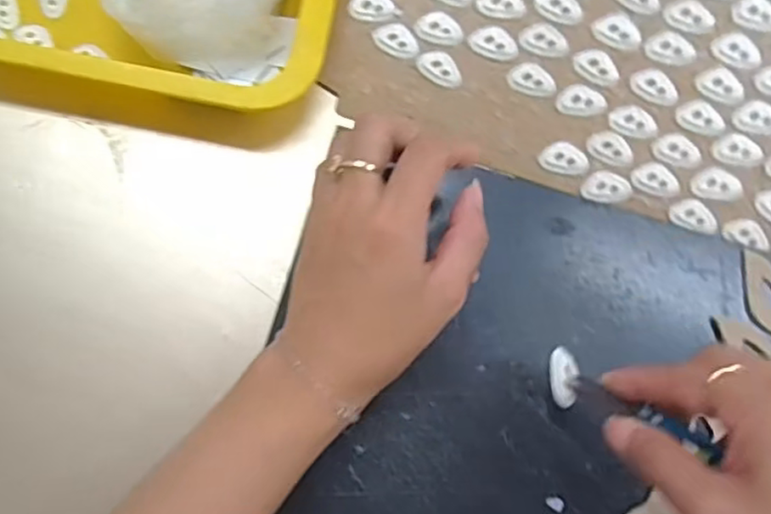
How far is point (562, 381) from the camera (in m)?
0.299
